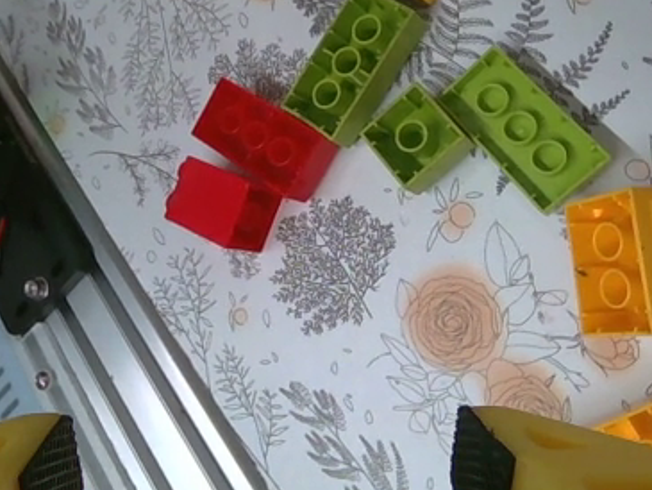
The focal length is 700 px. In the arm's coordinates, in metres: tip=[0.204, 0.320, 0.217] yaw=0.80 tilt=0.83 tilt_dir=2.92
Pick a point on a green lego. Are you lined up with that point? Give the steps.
Green lego: pixel (547, 154)
Spot straight below the gripper: (529, 377)
Gap right in the picture ≈ 0.017 m
Gap up in the picture ≈ 0.083 m
Picture right, in the arm's axes = (cos(yaw), sin(yaw)) = (cos(0.80), sin(0.80)) = (0.697, 0.717)
Picture up, in the arm's axes = (-sin(yaw), cos(yaw)) = (-0.717, 0.697)
Move = gap right × picture right + gap up × picture up = 0.017 × (0.697, 0.717) + 0.083 × (-0.717, 0.697) = (-0.048, 0.070) m
New position = tip + move = (0.204, 0.320) + (-0.048, 0.070) = (0.156, 0.390) m
Length of the move = √((-0.048)² + 0.070²) = 0.085 m
Lined up (within 0.02 m)? 0.085 ≥ 0.02, so no
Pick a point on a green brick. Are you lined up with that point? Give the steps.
Green brick: pixel (417, 140)
Spot straight below the gripper: (529, 377)
Gap right in the picture ≈ -0.032 m
Gap up in the picture ≈ 0.096 m
Picture right, in the arm's axes = (cos(yaw), sin(yaw)) = (cos(0.80), sin(0.80)) = (0.697, 0.717)
Picture up, in the arm's axes = (-sin(yaw), cos(yaw)) = (-0.717, 0.697)
Move = gap right × picture right + gap up × picture up = -0.032 × (0.697, 0.717) + 0.096 × (-0.717, 0.697) = (-0.091, 0.044) m
New position = tip + move = (0.204, 0.320) + (-0.091, 0.044) = (0.113, 0.364) m
Length of the move = √((-0.091)² + 0.044²) = 0.101 m
Lined up (within 0.02 m)? 0.101 ≥ 0.02, so no
